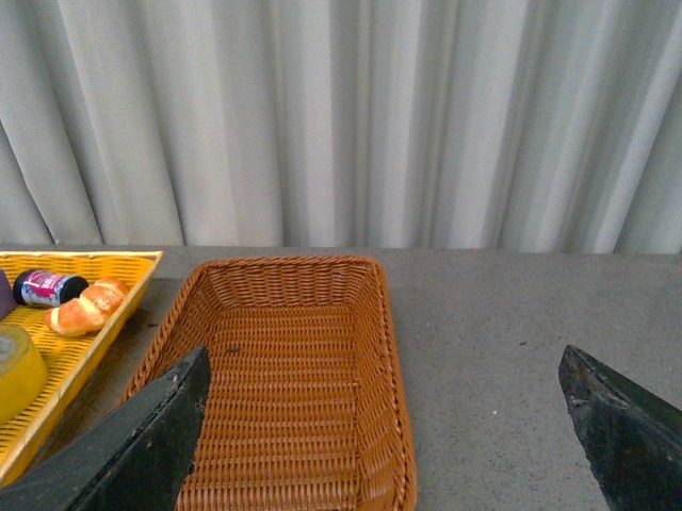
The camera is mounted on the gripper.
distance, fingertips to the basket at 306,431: 12.8 inches
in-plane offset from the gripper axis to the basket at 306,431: 1.6 inches to the left, 10.4 inches down
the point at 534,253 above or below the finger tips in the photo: above
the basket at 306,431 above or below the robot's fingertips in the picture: below
